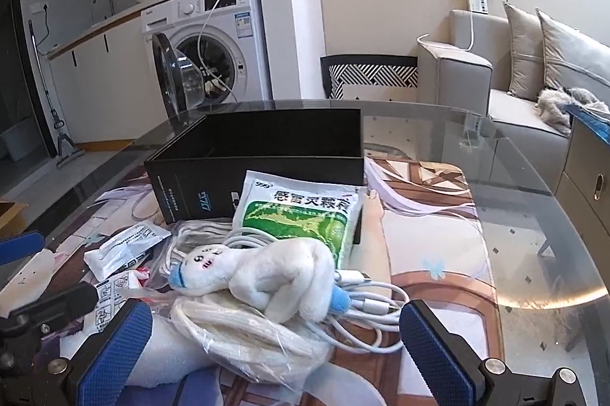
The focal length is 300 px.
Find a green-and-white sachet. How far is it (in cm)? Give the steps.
Pixel: (301, 218)
Endpoints: (241, 197), (354, 229)
Span in pixels = sqrt((354 - 241)^2 + (229 - 197)^2) = 117 px
Actual span ≈ 7.9 cm
Distance from the camera = focal length * actual span / span in pixels = 300 * 7.9 / 117 = 20.3 cm
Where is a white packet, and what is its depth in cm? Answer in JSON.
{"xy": [123, 247], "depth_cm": 23.8}
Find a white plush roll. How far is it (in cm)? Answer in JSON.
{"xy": [163, 350], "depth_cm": 13.8}
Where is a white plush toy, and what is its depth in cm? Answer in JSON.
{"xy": [262, 272], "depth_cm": 14.0}
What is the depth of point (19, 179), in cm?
170.1
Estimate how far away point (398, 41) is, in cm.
132.1
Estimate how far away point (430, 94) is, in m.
0.896
